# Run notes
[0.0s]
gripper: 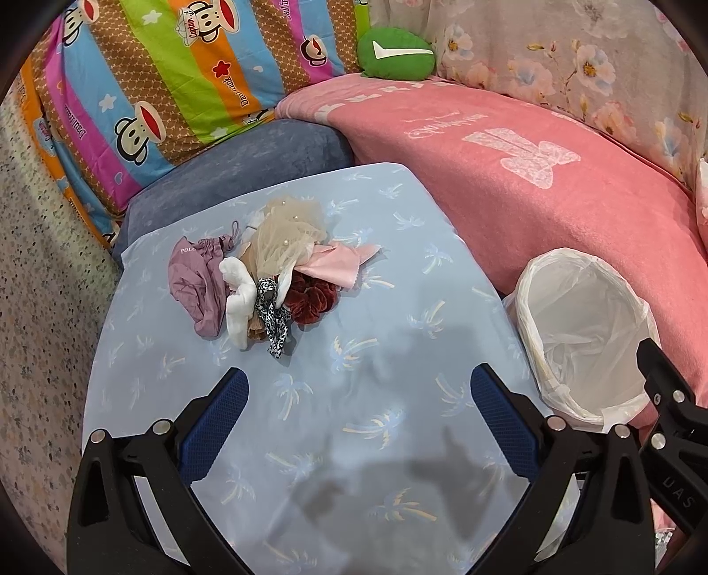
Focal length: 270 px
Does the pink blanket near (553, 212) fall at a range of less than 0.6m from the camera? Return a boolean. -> true
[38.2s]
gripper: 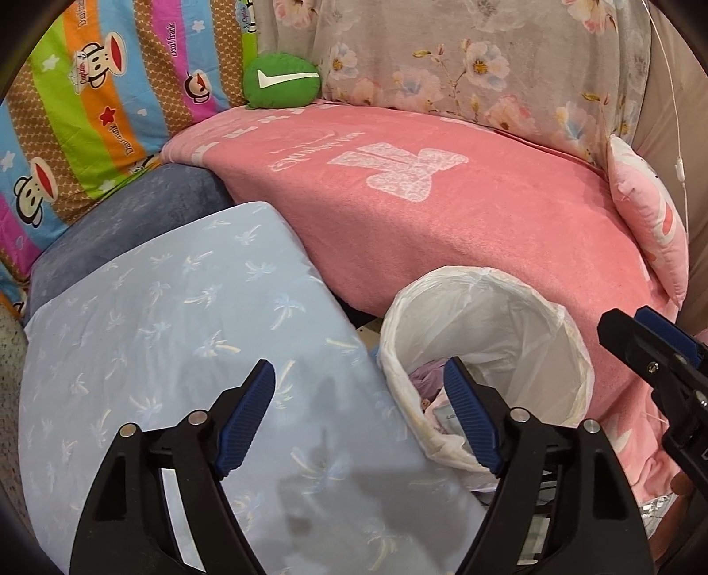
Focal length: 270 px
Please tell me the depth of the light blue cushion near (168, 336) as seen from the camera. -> roughly 0.274m
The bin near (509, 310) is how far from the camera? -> roughly 0.341m
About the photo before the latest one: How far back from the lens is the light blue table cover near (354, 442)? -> roughly 0.225m
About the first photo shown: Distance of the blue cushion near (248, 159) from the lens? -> roughly 0.683m
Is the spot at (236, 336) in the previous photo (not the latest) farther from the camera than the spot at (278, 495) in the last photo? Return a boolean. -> true
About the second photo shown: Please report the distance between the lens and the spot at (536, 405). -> roughly 0.294m
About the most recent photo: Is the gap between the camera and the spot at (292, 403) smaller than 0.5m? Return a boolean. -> true
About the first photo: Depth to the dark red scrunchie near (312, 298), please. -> roughly 0.300m
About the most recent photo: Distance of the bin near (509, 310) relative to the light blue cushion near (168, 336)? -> roughly 0.454m
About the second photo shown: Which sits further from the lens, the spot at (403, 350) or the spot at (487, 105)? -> the spot at (487, 105)
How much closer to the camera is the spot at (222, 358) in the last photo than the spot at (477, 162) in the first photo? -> 0.162m
